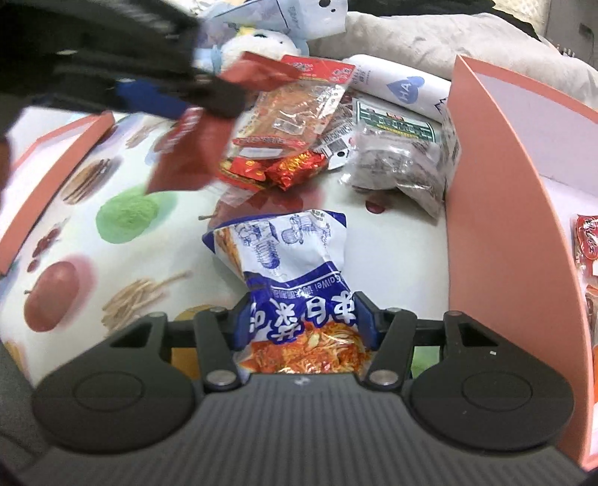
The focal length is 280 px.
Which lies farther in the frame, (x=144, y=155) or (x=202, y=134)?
(x=144, y=155)

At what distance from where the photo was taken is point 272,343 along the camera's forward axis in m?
0.118

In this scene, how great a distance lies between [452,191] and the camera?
0.684 ft

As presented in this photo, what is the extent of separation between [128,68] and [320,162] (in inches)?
7.78

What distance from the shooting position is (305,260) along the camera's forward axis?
0.476 ft

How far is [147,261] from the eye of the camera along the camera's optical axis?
211 mm

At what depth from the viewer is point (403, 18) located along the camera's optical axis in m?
0.458

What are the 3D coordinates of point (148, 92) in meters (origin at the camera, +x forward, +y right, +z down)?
(0.129, -0.091, -0.081)

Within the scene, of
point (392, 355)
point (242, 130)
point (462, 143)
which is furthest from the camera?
point (242, 130)

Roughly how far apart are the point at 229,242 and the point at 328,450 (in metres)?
0.127

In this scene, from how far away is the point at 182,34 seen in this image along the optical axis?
0.064m

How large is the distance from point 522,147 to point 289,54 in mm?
350

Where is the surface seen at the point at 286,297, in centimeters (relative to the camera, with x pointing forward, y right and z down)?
(13.1, -0.8, 3.2)

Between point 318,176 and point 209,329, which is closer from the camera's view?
point 209,329

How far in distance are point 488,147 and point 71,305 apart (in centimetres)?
34.1

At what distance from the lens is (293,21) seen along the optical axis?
1.114 feet

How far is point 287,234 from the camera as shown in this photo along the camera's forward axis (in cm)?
15.3
